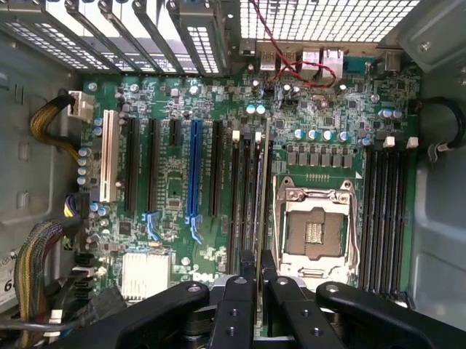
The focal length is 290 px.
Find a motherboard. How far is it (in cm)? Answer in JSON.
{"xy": [202, 170], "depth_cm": 27.5}
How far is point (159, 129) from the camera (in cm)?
27.3
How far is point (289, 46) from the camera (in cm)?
24.1
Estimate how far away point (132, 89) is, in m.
0.28
